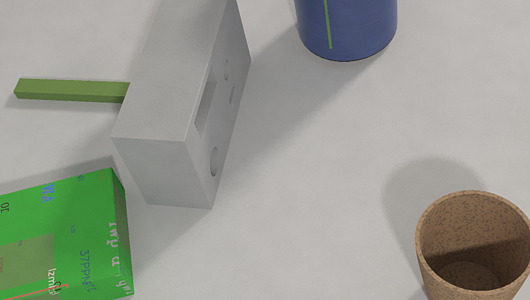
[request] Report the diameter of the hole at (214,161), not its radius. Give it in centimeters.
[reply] 1.7 centimeters
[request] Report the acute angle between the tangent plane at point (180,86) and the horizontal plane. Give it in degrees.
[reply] 0 deg
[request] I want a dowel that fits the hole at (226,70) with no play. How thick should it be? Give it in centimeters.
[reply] 1.3 centimeters
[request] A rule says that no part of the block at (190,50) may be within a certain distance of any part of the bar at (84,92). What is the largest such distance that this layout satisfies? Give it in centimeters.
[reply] 3.2 centimeters
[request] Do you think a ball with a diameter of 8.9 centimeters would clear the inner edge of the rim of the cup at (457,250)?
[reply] Nope
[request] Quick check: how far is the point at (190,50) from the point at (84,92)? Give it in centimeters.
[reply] 11.3 centimeters
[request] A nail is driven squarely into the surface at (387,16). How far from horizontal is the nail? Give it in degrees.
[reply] 0 deg
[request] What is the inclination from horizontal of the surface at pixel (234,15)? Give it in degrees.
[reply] 90 deg
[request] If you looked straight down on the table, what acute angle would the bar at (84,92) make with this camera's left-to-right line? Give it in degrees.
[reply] 10 deg
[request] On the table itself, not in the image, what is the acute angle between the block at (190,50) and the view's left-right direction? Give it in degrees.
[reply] 79 deg
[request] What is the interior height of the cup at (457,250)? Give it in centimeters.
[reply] 5.5 centimeters
